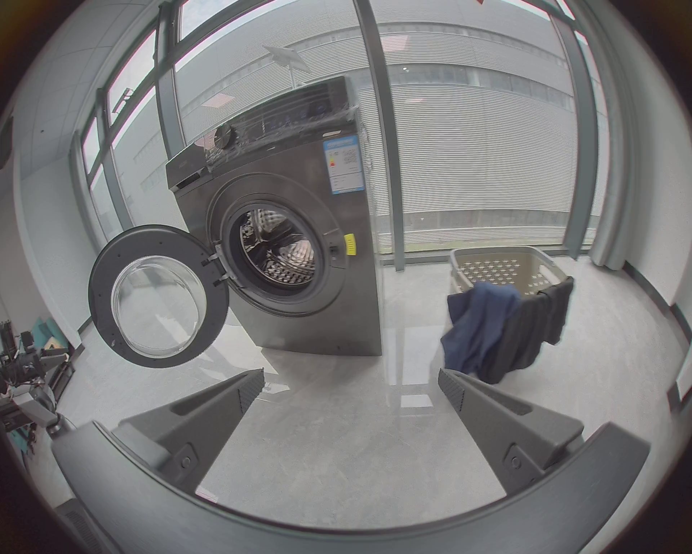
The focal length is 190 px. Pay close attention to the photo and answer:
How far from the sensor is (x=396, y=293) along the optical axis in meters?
1.007

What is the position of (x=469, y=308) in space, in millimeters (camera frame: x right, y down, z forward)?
(310, 81, 420)

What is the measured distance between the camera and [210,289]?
0.516 meters

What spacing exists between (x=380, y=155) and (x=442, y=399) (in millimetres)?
1152

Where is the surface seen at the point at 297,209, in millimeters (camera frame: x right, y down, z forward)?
(-114, -156, 417)

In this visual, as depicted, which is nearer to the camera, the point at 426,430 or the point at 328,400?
the point at 426,430

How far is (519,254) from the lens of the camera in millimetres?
546

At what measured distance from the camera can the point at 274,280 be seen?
643mm

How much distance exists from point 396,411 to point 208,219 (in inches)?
32.41

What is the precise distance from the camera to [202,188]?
1.338 ft

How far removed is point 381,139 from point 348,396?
3.922ft

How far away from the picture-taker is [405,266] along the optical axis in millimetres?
1222

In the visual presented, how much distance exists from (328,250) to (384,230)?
2.668 ft

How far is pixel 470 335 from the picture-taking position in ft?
1.360

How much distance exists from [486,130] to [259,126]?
1225mm

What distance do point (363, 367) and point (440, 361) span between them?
29.1cm

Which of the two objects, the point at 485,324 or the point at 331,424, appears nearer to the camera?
the point at 485,324

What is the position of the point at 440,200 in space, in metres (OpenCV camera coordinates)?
(0.587, -0.476, 1.052)

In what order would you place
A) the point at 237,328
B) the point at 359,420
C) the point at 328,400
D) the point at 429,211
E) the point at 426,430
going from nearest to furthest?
1. the point at 426,430
2. the point at 359,420
3. the point at 328,400
4. the point at 237,328
5. the point at 429,211

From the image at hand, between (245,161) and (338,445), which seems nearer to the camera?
(245,161)

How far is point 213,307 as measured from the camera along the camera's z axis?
530 mm

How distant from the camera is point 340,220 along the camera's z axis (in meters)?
0.412

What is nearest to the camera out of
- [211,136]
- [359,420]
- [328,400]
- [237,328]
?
[211,136]
